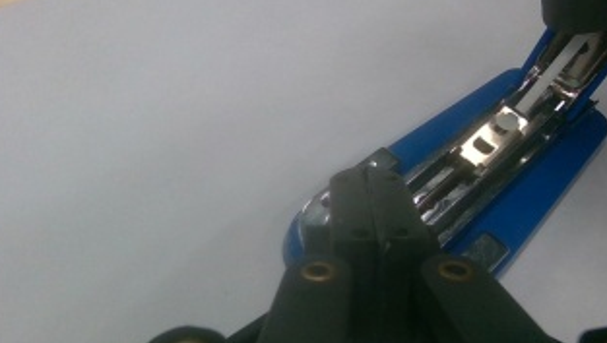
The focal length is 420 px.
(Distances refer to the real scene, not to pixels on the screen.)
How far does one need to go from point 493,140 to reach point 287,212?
0.073m

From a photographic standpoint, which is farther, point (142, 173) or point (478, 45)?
point (478, 45)

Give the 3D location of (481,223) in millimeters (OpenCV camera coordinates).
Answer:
(56, 17, 130)

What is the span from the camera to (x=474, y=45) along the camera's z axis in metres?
0.205

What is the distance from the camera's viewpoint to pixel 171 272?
0.452 feet

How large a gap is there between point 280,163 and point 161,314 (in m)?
0.067

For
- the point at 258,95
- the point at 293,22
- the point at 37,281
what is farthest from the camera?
the point at 293,22

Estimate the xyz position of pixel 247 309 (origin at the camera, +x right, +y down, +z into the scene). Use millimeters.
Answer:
(-17, 43, 130)

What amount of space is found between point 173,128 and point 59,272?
6.7 cm

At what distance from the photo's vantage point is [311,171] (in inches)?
6.32

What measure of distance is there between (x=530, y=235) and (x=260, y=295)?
90 millimetres

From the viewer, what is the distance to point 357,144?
0.169 metres

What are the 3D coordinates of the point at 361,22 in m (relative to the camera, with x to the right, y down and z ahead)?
(0.030, -0.077, 0.217)

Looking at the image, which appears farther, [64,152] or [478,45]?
[478,45]

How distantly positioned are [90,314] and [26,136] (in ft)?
0.280

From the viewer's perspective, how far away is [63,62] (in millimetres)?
199

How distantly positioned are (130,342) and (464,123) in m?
0.134

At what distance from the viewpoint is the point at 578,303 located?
0.128 meters

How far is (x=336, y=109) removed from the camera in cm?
18.0

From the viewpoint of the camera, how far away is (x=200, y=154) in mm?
166

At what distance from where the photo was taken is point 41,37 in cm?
21.0

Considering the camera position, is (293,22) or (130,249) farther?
(293,22)

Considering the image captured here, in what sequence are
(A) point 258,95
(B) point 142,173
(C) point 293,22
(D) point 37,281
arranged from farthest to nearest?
1. (C) point 293,22
2. (A) point 258,95
3. (B) point 142,173
4. (D) point 37,281
